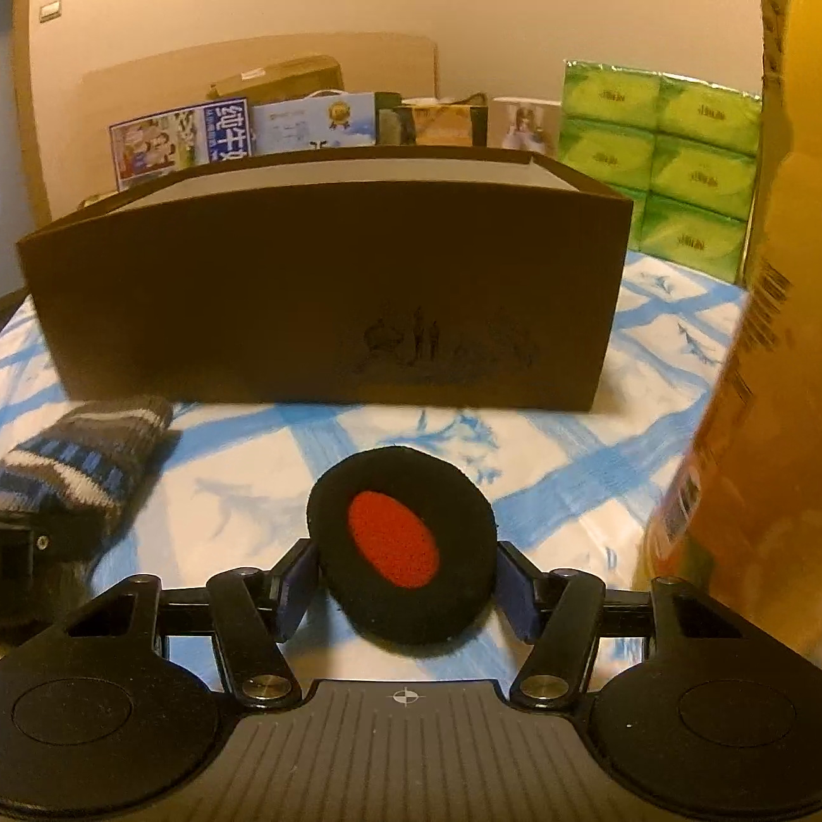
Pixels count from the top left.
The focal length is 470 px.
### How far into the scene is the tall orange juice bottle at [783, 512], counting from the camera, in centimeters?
8.3 centimeters

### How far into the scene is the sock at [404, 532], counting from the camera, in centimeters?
15.5 centimeters

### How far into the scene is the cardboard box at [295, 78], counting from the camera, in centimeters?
114.7 centimeters

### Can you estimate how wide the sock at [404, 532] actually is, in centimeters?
5.9 centimeters

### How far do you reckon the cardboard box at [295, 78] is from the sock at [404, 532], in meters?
1.563 meters

